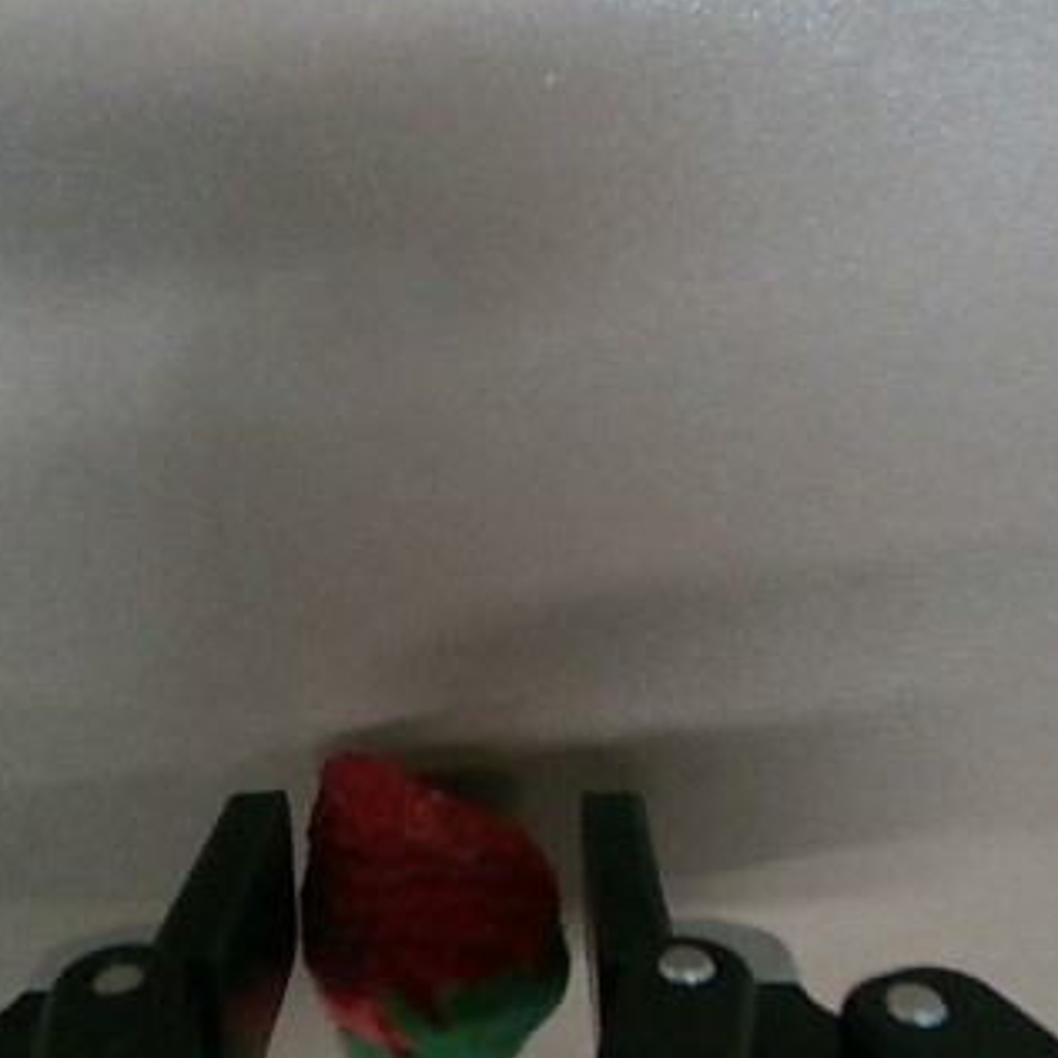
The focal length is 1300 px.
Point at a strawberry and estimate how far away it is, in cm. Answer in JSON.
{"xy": [433, 932], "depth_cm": 14.1}
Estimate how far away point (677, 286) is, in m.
0.151
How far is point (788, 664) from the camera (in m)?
0.163
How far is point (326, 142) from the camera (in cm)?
14.6
